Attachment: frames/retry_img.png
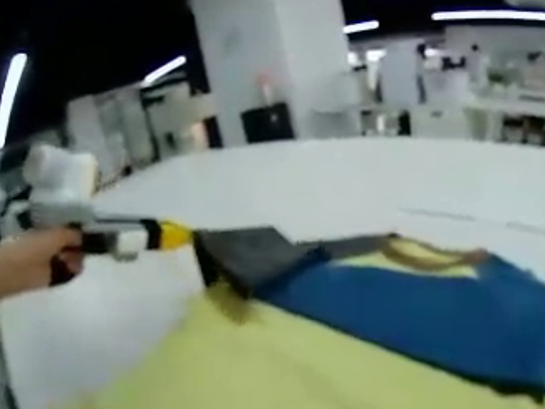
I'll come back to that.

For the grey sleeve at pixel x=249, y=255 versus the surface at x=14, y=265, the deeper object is the grey sleeve at pixel x=249, y=255.
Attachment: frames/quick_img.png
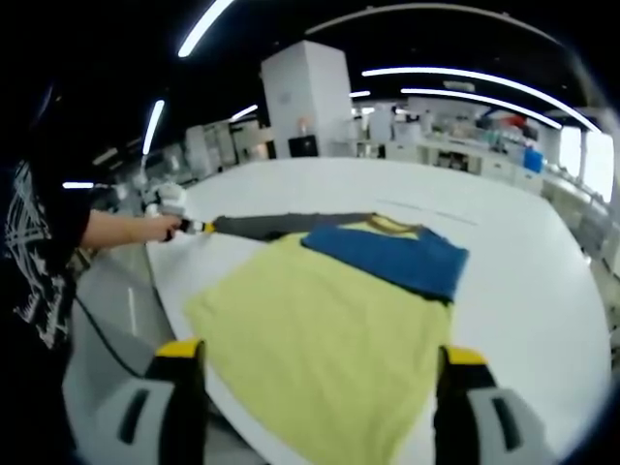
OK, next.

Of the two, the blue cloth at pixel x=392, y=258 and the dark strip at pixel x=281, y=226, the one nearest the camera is the blue cloth.
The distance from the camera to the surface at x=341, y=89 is 250.8 centimetres.
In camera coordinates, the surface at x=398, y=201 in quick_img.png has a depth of 53.7 centimetres.
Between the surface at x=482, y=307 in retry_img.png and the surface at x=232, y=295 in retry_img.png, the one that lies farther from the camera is the surface at x=232, y=295 in retry_img.png.
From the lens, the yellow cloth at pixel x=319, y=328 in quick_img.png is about 24.1 centimetres away.
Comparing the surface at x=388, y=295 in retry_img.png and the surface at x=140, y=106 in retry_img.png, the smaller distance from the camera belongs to the surface at x=388, y=295 in retry_img.png.
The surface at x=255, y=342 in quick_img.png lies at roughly 23.4 centimetres from the camera.
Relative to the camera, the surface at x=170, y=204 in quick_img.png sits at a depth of 37.8 centimetres.
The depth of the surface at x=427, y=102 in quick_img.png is 452.2 centimetres.
